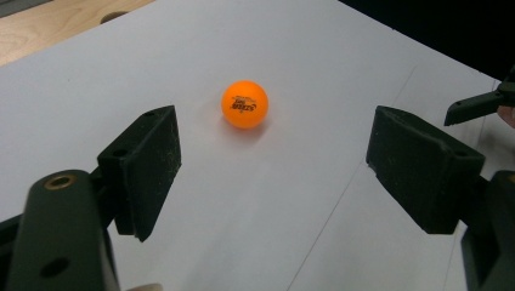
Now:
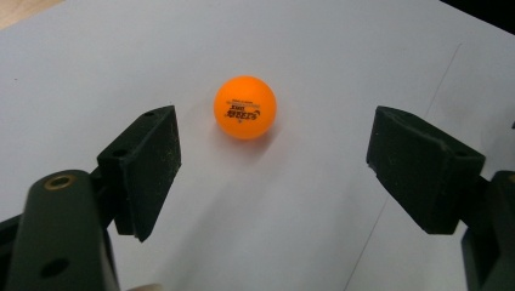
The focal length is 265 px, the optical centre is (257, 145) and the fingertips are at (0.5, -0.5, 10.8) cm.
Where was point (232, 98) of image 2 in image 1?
[236, 95]
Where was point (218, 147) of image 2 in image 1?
[222, 134]
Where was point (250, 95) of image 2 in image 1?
[249, 93]
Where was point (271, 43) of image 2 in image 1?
[265, 59]
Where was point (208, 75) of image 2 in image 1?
[215, 82]
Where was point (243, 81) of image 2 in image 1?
[244, 83]
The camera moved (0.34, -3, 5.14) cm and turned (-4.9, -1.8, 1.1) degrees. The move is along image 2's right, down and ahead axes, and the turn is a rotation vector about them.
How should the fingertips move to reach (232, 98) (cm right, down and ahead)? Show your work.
In image 1: (236, 95)
Lens distortion: small
Corrected for the turn = (236, 95) rotated by (4.9, 1.8, -1.1) degrees = (243, 72)
Disparity in y = 72 - 98 = -26 px
Pixels from centre = 72 - 145 = -73 px
Depth = (focal length * move down - pixels from centre * move ahead) / disparity = (265 * (-3) - (-73) * 5.14) / (-26) = (-795 - (-375.22)) / (-26) = -419.78 / (-26) = 16.1 cm
Right of the camera = (x - centre x) * depth / focal length = (232 - 257) * 16.1 / 265 = -1.5 cm
Down from the camera = (y - centre y) * depth / focal length = (98 - 145) * 16.1 / 265 = -2.9 cm
Offset = (right, down, depth) - fingertips = (-1.5, -2.9, 16.1) - (0.5, -0.5, 10.8) = (-2.0, -2.4, 5.3) cm
Would closing now pinch that exact spot? no
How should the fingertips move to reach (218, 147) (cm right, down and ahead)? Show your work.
In image 1: (222, 134)
Lens distortion: small
Corrected for the turn = (222, 134) rotated by (4.9, 1.8, -1.1) degrees = (230, 112)
Disparity in y = 112 - 147 = -35 px
Pixels from centre = 112 - 145 = -33 px
Depth = (focal length * move down - pixels from centre * move ahead) / disparity = (265 * (-3) - (-33) * 5.14) / (-35) = (-795 - (-169.62)) / (-35) = -625.38 / (-35) = 17.9 cm
Right of the camera = (x - centre x) * depth / focal length = (218 - 257) * 17.9 / 265 = -2.6 cm
Down from the camera = (y - centre y) * depth / focal length = (147 - 145) * 17.9 / 265 = 0.1 cm
Offset = (right, down, depth) - fingertips = (-2.6, 0.1, 17.9) - (0.5, -0.5, 10.8) = (-3.1, 0.6, 7.1) cm
Would closing now pinch that exact spot? no
